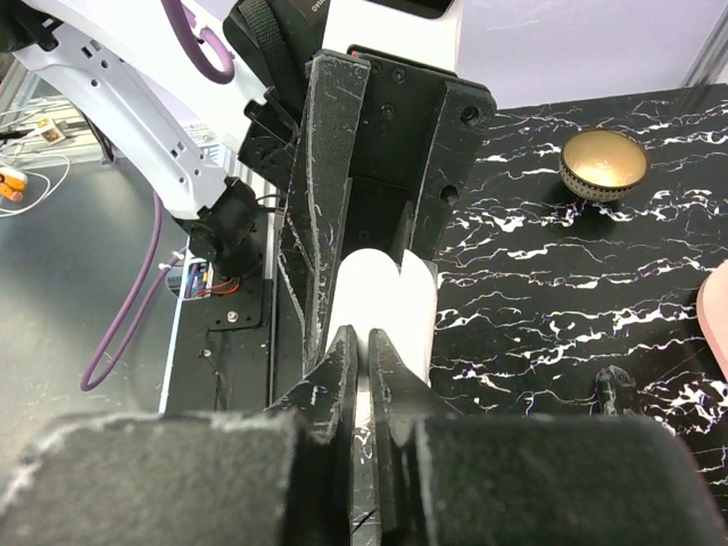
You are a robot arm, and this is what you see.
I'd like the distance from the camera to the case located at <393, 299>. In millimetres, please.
156 millimetres

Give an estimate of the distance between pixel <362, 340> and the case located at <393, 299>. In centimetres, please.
1.8 centimetres

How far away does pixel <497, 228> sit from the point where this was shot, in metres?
0.615 metres

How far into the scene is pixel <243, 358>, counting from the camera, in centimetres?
54.4 centimetres

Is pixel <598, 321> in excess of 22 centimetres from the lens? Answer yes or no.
yes

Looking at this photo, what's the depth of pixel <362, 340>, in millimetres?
150 millimetres

